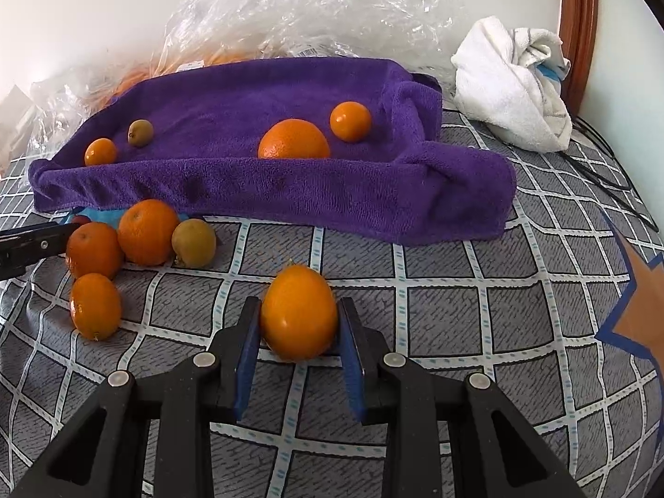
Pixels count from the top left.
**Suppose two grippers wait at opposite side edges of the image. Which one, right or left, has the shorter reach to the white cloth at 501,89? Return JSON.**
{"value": "right"}

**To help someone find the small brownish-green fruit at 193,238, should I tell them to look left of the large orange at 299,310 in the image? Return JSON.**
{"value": "yes"}

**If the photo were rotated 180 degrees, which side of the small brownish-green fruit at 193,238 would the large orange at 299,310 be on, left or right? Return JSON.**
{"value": "left"}

